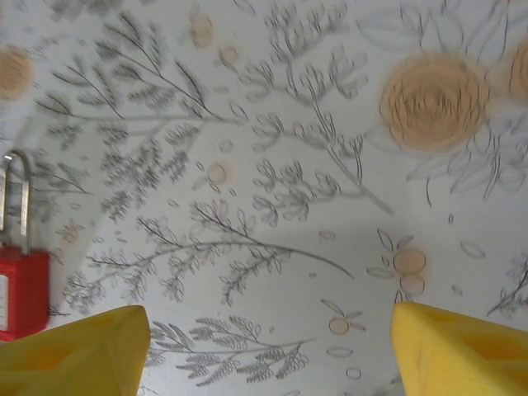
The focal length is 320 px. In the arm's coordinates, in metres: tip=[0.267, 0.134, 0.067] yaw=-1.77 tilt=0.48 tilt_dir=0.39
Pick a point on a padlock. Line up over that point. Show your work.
Padlock: pixel (25, 267)
Where the gripper would land: (303, 270)
Gap right in the image ≈ -0.147 m
Gap up in the image ≈ -0.004 m
Image right, in the arm's axes = (cos(yaw), sin(yaw)) = (cos(-1.77), sin(-1.77)) = (-0.198, -0.980)
Image up, in the arm's axes = (-sin(yaw), cos(yaw)) = (0.980, -0.198)
Move = gap right × image right + gap up × image up = -0.147 × (-0.198, -0.980) + (-0.004) × (0.980, -0.198) = (0.025, 0.145) m
New position = tip + move = (0.267, 0.134) + (0.025, 0.145) = (0.292, 0.279) m
Length of the move = √(0.025² + 0.145²) = 0.147 m
Lined up to begin with (within 0.02 m)? 0.147 ≥ 0.02, so no
